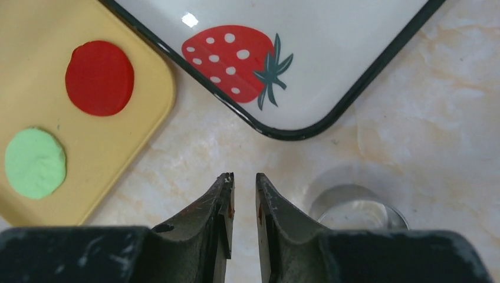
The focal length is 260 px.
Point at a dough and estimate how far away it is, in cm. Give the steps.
Position in the image: (35, 156)
Edge pixels: (11, 141), (57, 186)
Span in pixels = sqrt((57 - 11)**2 + (186 - 141)**2) = 64 px
Real span ~ 6.1 cm
Distance from the camera = focal length * real span / span in pixels = 260 * 6.1 / 64 = 24.8 cm
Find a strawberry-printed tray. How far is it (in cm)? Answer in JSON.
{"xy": [285, 56], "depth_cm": 19.9}
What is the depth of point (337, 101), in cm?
20.0
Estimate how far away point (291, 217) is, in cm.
8.3
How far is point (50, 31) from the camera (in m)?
0.219
